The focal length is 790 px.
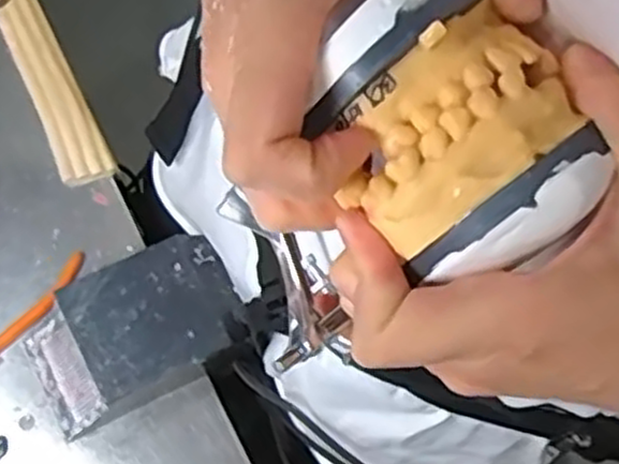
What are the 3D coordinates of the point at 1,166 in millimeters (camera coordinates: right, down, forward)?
(-241, -52, 598)

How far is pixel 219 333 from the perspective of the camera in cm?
50.3

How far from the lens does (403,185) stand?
233mm

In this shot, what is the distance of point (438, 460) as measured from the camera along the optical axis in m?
0.51

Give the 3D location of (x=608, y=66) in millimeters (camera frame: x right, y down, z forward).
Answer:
(79, -44, 235)

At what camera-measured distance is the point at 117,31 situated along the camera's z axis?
1.57 m

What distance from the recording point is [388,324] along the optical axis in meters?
0.23

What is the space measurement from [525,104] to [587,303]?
0.06 meters

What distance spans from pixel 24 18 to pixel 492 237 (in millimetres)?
525

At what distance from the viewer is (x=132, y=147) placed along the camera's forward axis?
4.650ft

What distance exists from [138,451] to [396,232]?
0.38m

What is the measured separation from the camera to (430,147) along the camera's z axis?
0.23 metres

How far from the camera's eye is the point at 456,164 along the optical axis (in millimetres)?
229

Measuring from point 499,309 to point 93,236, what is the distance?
1.392 feet

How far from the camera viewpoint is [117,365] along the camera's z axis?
0.48 metres

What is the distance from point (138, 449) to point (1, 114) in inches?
11.64

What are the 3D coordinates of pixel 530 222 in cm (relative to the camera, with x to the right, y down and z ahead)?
(5.8, -0.2, 22.7)
